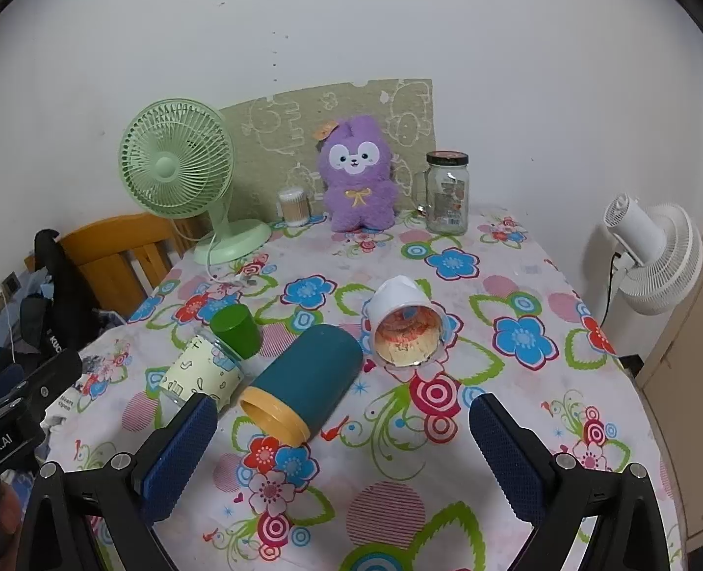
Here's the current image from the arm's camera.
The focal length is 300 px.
For my depth test, please say which of pixel <272, 420> and the purple plush toy at <357, 175> is the farther object. Reply in plain English. The purple plush toy at <357, 175> is more distant.
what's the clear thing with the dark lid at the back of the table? a glass jar with a handle
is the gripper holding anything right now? no, nothing between the jaws
What distance separates the flowered tablecloth at <517, 288> from the camera, in centimetres? Round it. Reply in plain English. 37 centimeters, roughly.
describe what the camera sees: A gripper is open over a table with a floral cloth, which holds several cups or containers, a glass jar, a plush toy and a green fan, with a white fan off to the right.
i need the depth for pixel <519, 456>
Answer in centimetres. Round it. Reply in plain English. About 7 centimeters from the camera.
